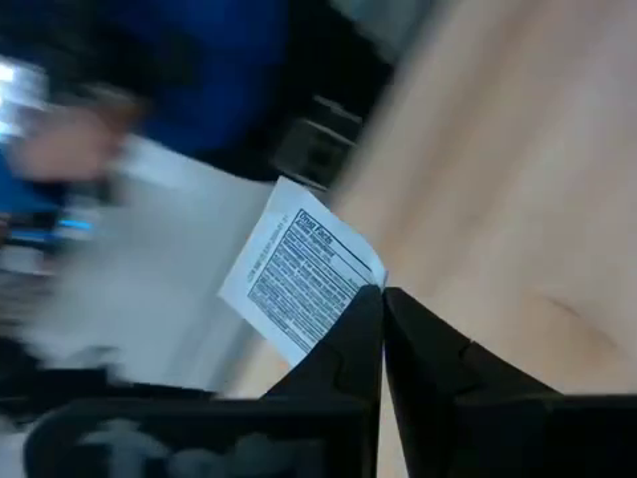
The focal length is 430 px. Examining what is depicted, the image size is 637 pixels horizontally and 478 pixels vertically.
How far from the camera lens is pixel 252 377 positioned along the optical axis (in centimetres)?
36.4

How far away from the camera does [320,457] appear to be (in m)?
0.04

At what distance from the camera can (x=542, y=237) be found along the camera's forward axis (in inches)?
8.17

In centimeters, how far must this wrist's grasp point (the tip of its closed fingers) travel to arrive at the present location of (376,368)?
4.3

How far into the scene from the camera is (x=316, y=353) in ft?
0.23

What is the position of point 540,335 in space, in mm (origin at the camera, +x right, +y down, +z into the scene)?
(104, 45, 193)

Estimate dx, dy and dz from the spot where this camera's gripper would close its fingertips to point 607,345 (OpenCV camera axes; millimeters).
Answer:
(102, 26, 63)

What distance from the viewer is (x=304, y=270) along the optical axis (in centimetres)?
11.8

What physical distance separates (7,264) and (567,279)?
161.5 centimetres

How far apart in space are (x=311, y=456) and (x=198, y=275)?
1590mm

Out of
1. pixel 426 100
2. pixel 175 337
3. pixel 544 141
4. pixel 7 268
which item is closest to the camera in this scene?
pixel 544 141

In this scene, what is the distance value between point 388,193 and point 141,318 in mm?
1466

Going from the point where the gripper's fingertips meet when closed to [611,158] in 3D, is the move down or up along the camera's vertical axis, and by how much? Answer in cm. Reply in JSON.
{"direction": "up", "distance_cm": 5.7}

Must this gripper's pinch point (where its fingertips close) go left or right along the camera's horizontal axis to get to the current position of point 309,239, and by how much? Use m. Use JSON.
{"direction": "left", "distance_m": 0.021}

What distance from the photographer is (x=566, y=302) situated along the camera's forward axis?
189mm

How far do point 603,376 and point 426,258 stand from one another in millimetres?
115

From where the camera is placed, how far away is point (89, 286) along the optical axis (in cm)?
149.9

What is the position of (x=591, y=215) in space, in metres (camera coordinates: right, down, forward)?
(0.128, -0.011, 0.192)

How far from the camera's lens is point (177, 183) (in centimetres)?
144.3

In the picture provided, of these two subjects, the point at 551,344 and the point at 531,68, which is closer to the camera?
the point at 551,344

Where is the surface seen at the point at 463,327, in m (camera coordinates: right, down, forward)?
(0.078, 0.047, 0.225)

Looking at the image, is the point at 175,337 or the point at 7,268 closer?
the point at 7,268

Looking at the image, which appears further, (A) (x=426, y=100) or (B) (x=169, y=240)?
(B) (x=169, y=240)

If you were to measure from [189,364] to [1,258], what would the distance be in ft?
2.28

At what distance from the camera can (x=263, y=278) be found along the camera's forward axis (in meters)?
0.12

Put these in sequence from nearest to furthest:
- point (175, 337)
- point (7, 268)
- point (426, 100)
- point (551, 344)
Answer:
point (551, 344), point (426, 100), point (7, 268), point (175, 337)

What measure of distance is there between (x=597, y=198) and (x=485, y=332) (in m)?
0.08
